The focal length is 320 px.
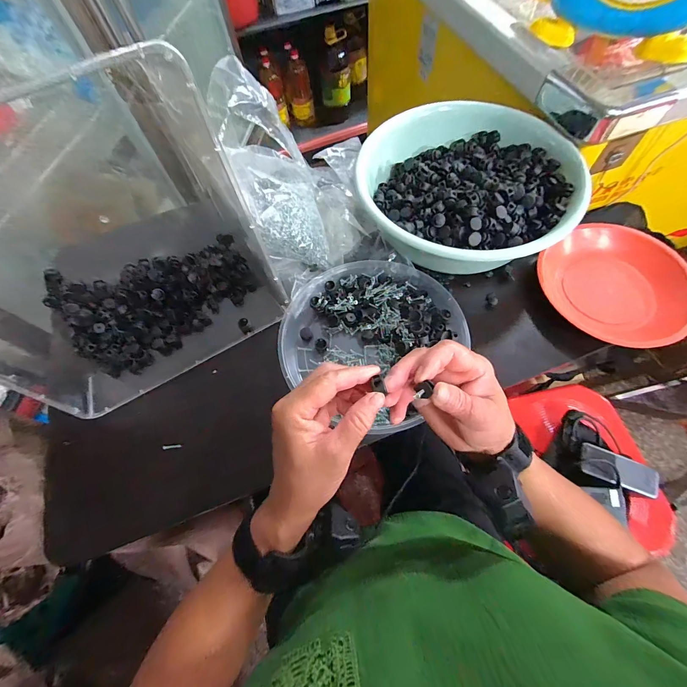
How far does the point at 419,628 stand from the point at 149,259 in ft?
1.684

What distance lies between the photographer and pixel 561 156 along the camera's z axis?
44.5cm

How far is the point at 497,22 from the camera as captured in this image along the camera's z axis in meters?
0.513

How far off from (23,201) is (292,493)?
964mm

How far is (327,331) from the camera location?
443 mm

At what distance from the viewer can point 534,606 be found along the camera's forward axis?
239 mm

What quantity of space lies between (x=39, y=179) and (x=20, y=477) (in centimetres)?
75.7

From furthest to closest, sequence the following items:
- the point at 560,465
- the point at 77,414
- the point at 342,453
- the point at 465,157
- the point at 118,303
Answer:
the point at 560,465 → the point at 465,157 → the point at 118,303 → the point at 77,414 → the point at 342,453

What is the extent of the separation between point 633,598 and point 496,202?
0.410m

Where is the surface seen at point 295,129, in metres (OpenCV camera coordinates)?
(-0.272, -1.224, 1.808)

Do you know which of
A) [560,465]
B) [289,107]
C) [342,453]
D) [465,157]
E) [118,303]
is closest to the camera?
[342,453]

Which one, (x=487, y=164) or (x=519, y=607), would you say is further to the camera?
(x=487, y=164)

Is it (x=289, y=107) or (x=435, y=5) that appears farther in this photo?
(x=289, y=107)

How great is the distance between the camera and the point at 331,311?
0.440m

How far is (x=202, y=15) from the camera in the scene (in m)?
0.978

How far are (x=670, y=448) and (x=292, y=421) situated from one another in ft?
4.865

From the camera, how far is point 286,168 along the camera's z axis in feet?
1.398

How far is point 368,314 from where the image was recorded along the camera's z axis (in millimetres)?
432

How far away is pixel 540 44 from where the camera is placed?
46.4 cm

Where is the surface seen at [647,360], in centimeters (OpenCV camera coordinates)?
(108.9, 6.1, 113.3)

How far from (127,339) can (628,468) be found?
2.770 ft

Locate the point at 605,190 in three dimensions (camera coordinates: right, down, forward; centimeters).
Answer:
(47.0, -27.4, 56.7)

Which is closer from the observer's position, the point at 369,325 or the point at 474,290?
the point at 369,325
